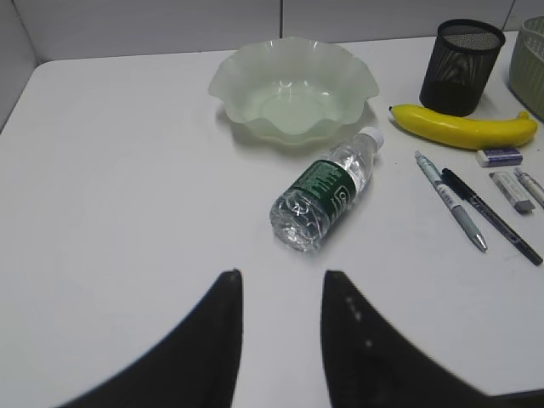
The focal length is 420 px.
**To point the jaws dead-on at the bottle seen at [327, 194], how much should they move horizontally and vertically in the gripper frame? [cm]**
To center the bottle seen at [327, 194] on the tool axis, the gripper moves 5.1 centimeters to the right and 8.0 centimeters down.

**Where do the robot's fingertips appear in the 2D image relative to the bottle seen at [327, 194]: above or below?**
The robot's fingertips appear below the bottle seen at [327, 194] in the 2D image.

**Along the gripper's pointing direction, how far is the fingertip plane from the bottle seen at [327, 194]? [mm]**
282 millimeters along the approach axis.

